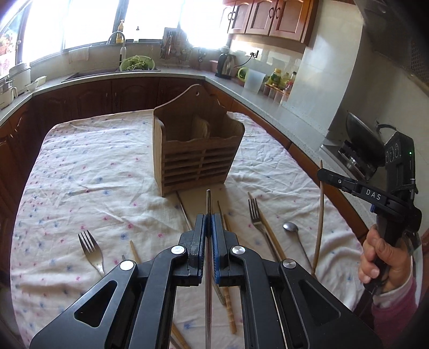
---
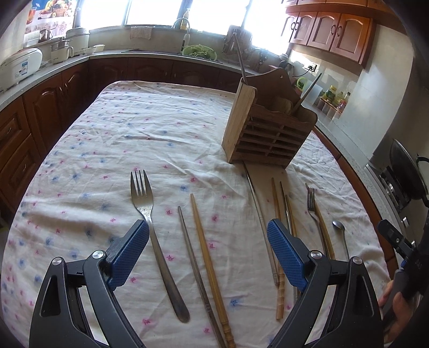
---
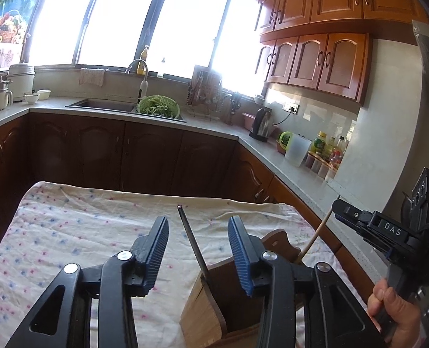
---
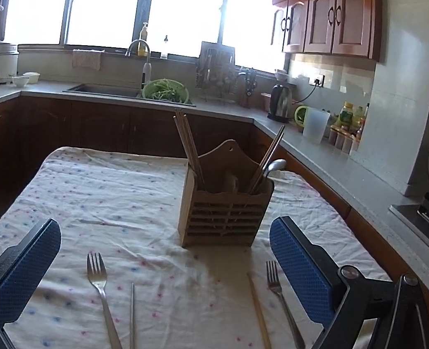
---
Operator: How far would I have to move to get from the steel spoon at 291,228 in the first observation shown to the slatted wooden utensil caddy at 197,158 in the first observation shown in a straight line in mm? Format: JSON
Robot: {"result_mm": 232}
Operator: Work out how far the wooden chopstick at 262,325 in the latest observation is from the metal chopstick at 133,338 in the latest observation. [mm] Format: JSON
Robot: {"result_mm": 179}
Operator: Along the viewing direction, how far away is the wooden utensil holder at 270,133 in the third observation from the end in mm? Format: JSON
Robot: {"result_mm": 261}
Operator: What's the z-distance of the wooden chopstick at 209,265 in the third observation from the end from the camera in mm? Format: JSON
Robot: {"result_mm": 163}
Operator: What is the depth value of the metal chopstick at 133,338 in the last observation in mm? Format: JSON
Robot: {"result_mm": 260}
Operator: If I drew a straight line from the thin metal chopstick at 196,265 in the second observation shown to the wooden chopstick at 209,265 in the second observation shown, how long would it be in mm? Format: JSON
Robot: {"result_mm": 15}
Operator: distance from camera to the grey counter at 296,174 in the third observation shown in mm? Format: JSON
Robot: {"result_mm": 853}
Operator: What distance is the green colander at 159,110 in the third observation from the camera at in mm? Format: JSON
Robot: {"result_mm": 1224}
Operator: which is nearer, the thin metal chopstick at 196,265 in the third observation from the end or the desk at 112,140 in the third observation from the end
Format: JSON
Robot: {"result": "thin metal chopstick"}
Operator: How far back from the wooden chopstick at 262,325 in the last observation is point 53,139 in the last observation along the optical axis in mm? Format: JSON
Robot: {"result_mm": 986}
